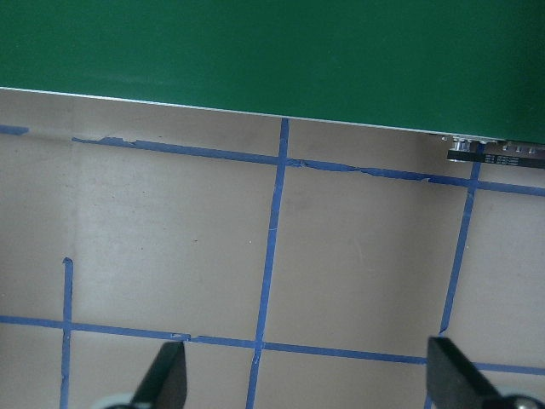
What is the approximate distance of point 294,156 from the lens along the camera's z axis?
47.9cm

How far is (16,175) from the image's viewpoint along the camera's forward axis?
1.564ft

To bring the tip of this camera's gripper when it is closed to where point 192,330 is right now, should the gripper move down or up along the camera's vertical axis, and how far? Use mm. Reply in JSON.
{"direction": "down", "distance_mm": 105}

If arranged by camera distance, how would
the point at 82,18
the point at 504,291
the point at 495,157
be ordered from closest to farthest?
1. the point at 82,18
2. the point at 495,157
3. the point at 504,291

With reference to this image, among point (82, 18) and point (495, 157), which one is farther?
point (495, 157)

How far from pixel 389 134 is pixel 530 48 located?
0.160 m

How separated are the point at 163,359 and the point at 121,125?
396 mm

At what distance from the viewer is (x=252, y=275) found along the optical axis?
1.649ft

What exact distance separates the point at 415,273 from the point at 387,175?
0.131 metres

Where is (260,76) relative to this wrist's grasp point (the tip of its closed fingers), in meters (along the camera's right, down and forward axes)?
(-0.026, -0.185, 0.232)

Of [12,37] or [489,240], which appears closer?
[12,37]

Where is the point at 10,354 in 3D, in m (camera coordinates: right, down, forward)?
(-0.345, 0.195, 0.514)

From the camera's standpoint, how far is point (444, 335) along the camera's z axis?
52.0cm

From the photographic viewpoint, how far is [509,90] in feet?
1.307

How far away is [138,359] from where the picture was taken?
0.518 meters

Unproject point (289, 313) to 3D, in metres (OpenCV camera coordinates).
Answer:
(0.019, 0.140, 0.511)

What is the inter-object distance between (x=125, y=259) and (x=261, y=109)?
0.259m

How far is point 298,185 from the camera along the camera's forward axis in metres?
0.485

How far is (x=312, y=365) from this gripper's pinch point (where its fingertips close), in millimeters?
397

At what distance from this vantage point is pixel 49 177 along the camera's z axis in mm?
478

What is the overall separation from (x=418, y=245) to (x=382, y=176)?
0.100 meters

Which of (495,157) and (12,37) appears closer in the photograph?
(12,37)

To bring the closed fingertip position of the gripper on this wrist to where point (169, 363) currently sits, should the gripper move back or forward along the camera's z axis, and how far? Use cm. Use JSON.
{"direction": "back", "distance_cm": 3.3}

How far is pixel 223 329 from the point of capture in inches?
20.20

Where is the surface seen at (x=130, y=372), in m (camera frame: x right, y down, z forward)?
(-0.189, 0.222, 0.521)

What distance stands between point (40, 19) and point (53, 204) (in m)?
0.212

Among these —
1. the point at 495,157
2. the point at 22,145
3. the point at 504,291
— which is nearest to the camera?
the point at 495,157
